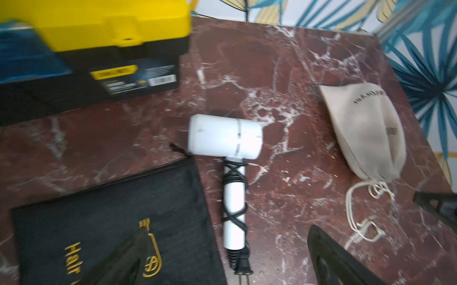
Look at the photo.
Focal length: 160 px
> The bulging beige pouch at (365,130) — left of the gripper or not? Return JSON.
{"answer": false}
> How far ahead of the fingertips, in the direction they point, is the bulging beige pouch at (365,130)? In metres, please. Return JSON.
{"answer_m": 0.244}
